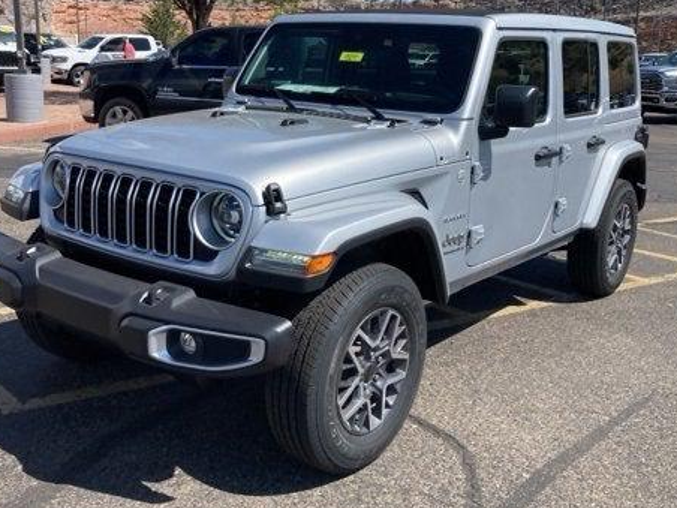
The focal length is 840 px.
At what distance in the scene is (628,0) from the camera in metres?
63.7

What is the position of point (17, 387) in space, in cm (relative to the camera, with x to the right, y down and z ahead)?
(-158, 66, 416)

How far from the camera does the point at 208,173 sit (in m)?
3.12

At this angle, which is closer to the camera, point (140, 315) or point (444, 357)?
point (140, 315)

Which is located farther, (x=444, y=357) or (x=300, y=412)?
(x=444, y=357)

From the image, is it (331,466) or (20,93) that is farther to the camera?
(20,93)

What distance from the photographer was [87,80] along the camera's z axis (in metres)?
12.3

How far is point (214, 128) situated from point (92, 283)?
1011 mm

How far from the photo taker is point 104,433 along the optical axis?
3.71m

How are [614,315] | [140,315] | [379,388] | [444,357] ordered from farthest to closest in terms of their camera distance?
1. [614,315]
2. [444,357]
3. [379,388]
4. [140,315]

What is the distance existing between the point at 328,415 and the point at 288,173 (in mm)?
916

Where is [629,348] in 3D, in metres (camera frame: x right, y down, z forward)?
(1.71, 0.55, 4.94)

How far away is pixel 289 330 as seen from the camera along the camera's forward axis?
2917mm

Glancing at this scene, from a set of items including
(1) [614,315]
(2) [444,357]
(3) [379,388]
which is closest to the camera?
(3) [379,388]

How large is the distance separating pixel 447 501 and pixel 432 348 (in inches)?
63.4

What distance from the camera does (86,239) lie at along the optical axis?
354cm

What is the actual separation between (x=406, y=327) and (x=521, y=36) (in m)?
1.84

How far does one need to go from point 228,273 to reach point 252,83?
6.48ft

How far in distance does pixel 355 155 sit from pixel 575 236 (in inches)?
99.5

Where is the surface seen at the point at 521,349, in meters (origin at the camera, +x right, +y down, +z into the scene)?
(1.06, 0.55, 4.85)

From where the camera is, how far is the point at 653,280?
6440 mm

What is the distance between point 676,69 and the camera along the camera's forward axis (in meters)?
20.6

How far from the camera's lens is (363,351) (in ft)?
11.1
